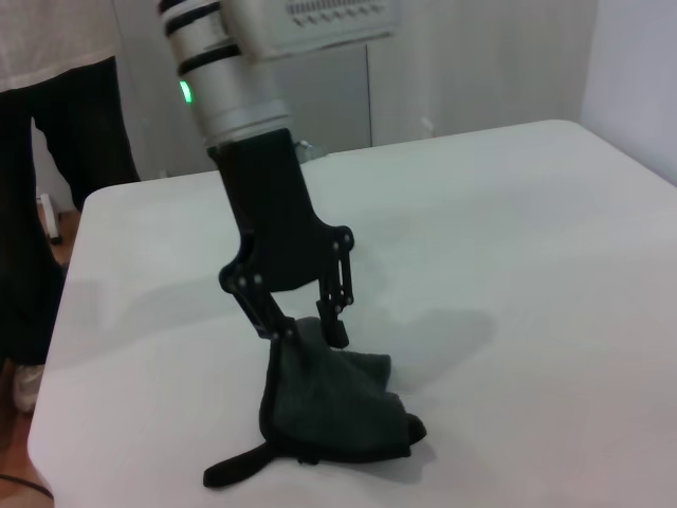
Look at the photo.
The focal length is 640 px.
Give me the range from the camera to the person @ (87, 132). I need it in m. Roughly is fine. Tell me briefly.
About 1.30 metres from the camera.
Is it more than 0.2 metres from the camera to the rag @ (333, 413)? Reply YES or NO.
YES
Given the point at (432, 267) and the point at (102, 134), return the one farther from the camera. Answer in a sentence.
I'd go with the point at (102, 134).
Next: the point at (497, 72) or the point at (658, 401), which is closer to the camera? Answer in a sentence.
The point at (658, 401) is the nearer one.
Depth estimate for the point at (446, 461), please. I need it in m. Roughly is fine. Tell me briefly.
0.38 metres or so.
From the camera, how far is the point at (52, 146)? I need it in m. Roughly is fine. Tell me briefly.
Depth: 1.34 metres.
